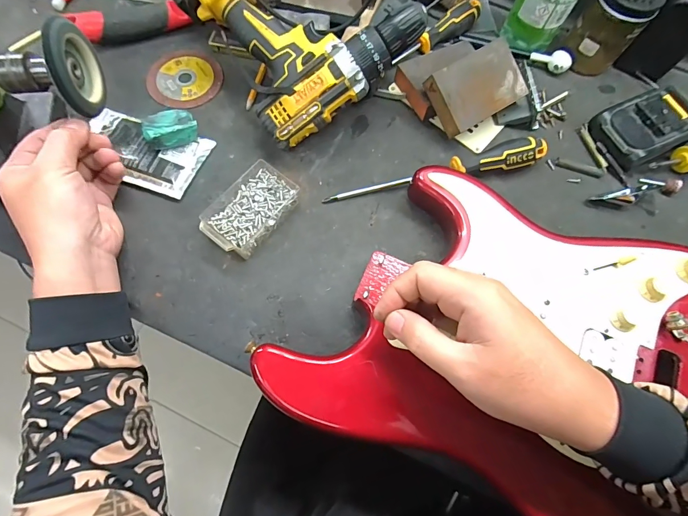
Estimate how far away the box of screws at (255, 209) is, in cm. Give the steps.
Edge pixels: (282, 173), (218, 245)
True size across the line of sight ≈ 9.9 cm
Apparent size = sqrt((282 - 218)^2 + (245 - 173)^2) = 96 px
Focal length ≈ 360 px
Depth = focal length * true size / apparent size = 360 * 9.9 / 96 = 37.1 cm
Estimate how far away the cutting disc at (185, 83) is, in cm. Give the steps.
Edge pixels: (146, 79), (223, 79)
True size across the line of sight ≈ 9.5 cm
Apparent size = 223 - 146 = 77 px
Depth = focal length * true size / apparent size = 360 * 9.5 / 77 = 44.4 cm
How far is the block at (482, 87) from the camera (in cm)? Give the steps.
Edge pixels: (434, 110), (517, 65)
True size across the line of sight ≈ 10.6 cm
Apparent size = sqrt((517 - 434)^2 + (110 - 65)^2) = 94 px
Depth = focal length * true size / apparent size = 360 * 10.6 / 94 = 40.6 cm
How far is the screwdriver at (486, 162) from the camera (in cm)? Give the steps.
Edge pixels: (322, 202), (548, 145)
True size across the line of sight ≈ 25.2 cm
Apparent size = sqrt((548 - 322)^2 + (202 - 145)^2) = 233 px
Depth = focal length * true size / apparent size = 360 * 25.2 / 233 = 38.9 cm
